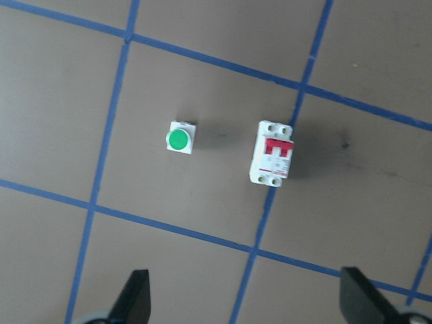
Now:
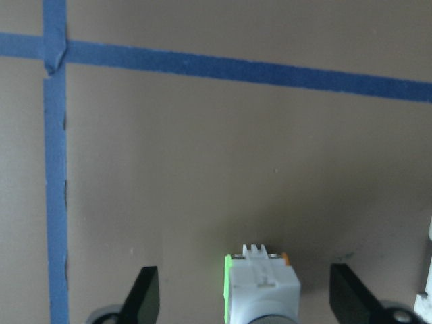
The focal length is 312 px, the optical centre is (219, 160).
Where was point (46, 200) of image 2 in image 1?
[112, 88]
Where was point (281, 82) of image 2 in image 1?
[204, 60]
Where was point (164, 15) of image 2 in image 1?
[167, 30]
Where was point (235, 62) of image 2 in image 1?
[189, 50]
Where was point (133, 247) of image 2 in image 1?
[140, 113]
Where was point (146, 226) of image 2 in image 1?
[146, 106]
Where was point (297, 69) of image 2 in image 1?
[210, 56]
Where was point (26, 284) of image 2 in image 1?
[96, 120]
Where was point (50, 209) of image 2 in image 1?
[113, 92]
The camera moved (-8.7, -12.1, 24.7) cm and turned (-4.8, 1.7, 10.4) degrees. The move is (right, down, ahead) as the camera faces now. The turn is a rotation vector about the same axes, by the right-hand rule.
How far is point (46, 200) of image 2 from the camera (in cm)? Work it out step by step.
Same point in image 1: (112, 88)
Lens distortion: small
With the camera's turn undone = (112, 88) rotated by (4.8, -1.7, -10.4) degrees = (85, 81)
Disparity in y = 81 - 200 = -119 px
Pixels from centre = 81 - 160 = -79 px
Depth = (focal length * move down - pixels from centre * move ahead) / disparity = (312 * (-12.1) - (-79) * 24.7) / (-119) = (-3775.2 - (-1951.3)) / (-119) = -1823.9 / (-119) = 15.3 cm
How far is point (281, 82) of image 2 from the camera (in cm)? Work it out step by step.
Same point in image 1: (204, 60)
Lens distortion: small
With the camera's turn undone = (204, 60) rotated by (4.8, -1.7, -10.4) degrees = (173, 36)
Disparity in x = 173 - 281 = -108 px
Pixels from centre = 173 - 219 = -46 px
Depth = (focal length * move right - pixels from centre * move ahead) / disparity = (312 * (-8.7) - (-46) * 24.7) / (-108) = (-2714.4 - (-1136.2)) / (-108) = -1578.2 / (-108) = 14.6 cm
